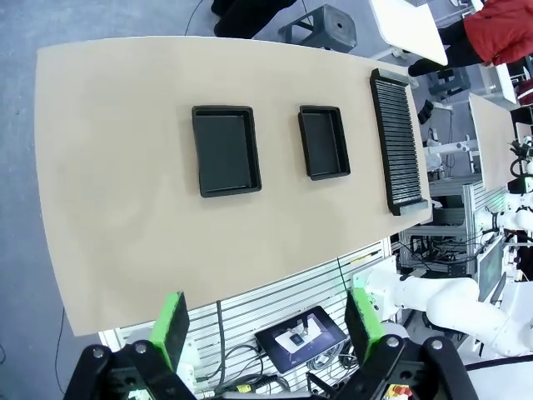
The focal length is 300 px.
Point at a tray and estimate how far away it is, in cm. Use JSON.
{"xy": [225, 131], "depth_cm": 64.3}
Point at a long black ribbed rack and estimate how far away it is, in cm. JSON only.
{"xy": [393, 116], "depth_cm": 91.6}
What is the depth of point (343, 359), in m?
0.991
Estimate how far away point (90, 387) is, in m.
0.075
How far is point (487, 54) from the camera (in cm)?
158.2
